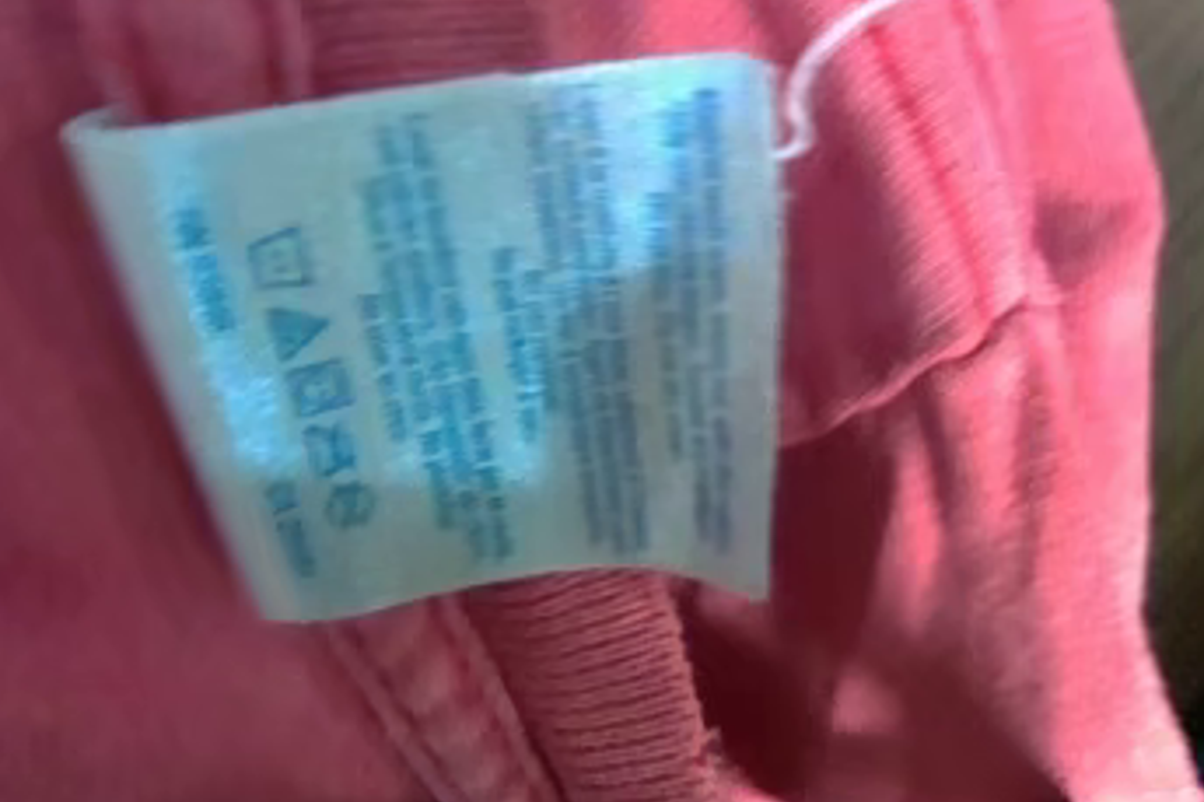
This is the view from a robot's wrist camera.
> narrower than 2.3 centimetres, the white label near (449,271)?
no
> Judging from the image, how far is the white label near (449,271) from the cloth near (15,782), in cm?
approx. 4.3 centimetres
